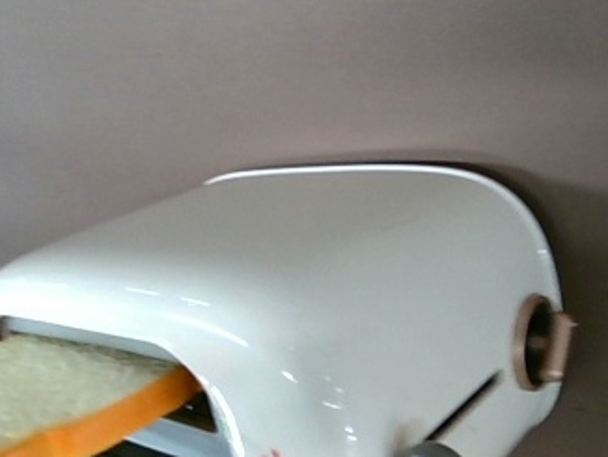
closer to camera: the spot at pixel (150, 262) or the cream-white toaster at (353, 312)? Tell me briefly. I'd say the cream-white toaster at (353, 312).
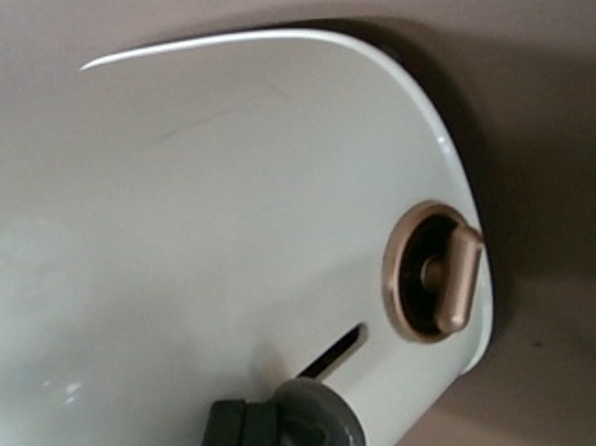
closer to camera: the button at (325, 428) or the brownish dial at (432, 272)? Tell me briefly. I'd say the button.
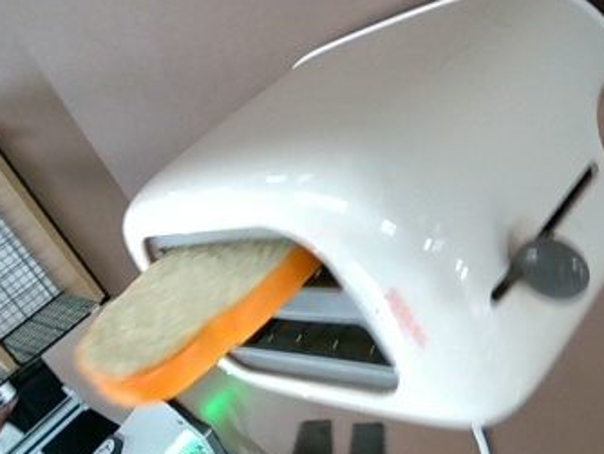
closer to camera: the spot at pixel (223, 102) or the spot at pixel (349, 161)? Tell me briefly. I'd say the spot at pixel (349, 161).
